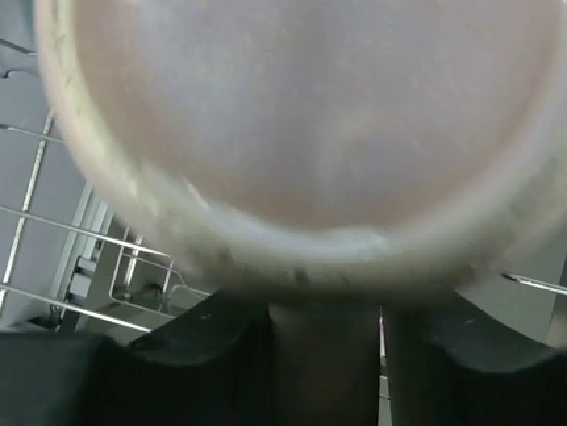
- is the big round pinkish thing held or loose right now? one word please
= held
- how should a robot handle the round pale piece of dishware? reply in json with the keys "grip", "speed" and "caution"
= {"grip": "firm but gentle", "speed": "slow", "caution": "it may be breakable, so don't knock it on the metal wires"}
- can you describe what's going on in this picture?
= a round, pinkish-grey piece of dishware with a cream-coloured edge fills the top of the view, close up and blurry, with dark gripper fingers below it. behind it there's a metal wire rack and grey surfaces, which look like the inside of a dishwasher.
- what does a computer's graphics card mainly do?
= renders images for the display
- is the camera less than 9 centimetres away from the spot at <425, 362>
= Yep.
